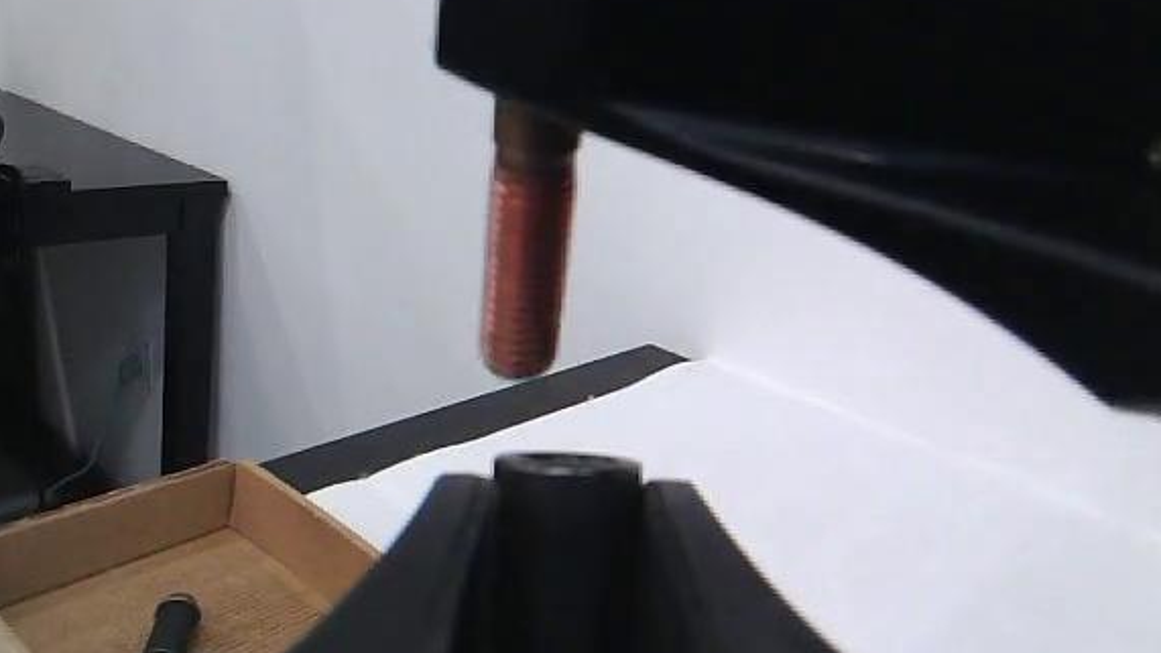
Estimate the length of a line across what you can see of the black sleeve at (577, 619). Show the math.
Real span ≈ 1.6 cm
Edge pixels: (488, 616), (636, 622)
Span in pixels = √((636 - 488)² + (622 - 616)²) = 148 px
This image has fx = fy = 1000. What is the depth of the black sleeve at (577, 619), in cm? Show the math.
Depth = focal length · real span / span in pixels = 1000 · 1.6 / 148 = 10.8 cm
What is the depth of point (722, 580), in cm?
9.1
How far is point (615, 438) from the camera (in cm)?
73.6
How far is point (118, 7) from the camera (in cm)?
156.1
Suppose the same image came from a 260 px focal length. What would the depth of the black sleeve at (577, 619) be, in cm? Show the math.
Depth = focal length · real span / span in pixels = 260 · 1.6 / 148 = 2.8 cm
